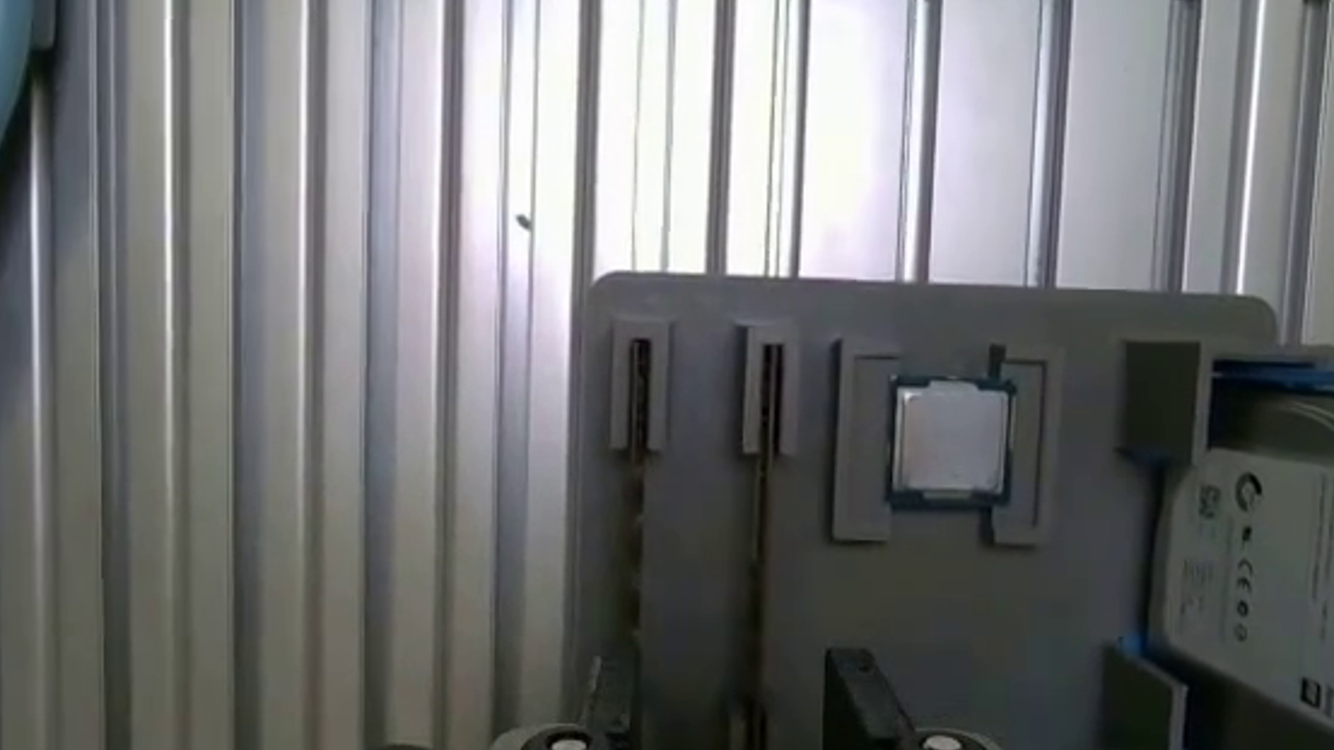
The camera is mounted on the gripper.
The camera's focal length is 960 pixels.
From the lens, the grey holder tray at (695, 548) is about 28.2 cm away.
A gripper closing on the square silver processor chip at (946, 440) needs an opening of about 3.3 cm.
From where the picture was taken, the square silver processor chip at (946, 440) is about 27.1 cm away.
